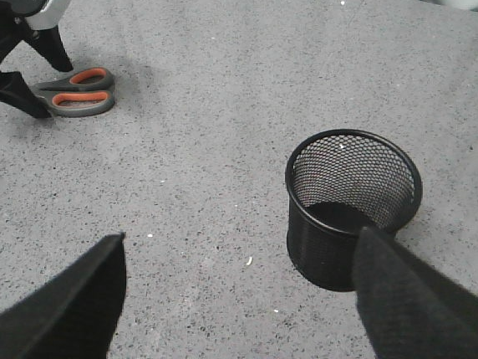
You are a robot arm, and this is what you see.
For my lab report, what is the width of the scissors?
Approximately 3.0 in

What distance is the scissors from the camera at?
Approximately 18.7 in

